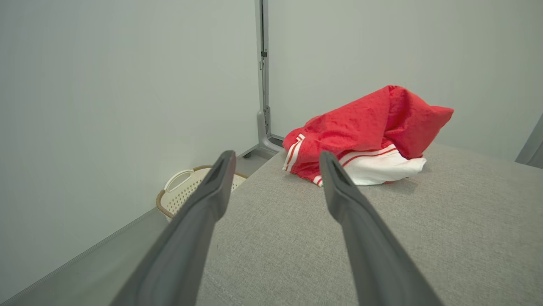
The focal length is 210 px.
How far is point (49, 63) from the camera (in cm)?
38.4
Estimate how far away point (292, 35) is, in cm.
85.6
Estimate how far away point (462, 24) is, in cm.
55.7
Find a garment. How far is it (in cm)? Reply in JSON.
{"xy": [378, 133], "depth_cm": 32.0}
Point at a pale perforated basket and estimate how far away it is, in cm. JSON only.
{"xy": [172, 198], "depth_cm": 67.2}
